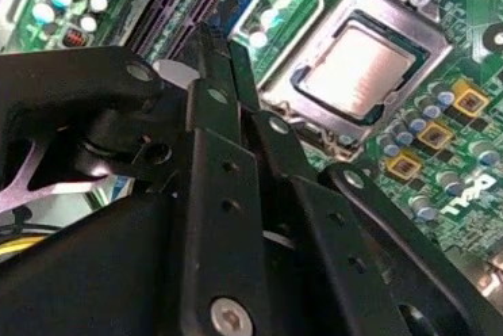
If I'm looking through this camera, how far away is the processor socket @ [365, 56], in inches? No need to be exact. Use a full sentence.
The estimated depth of the processor socket @ [365, 56] from the camera is 8 inches.

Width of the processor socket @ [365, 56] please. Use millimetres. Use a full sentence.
The processor socket @ [365, 56] is roughly 59 millimetres across.

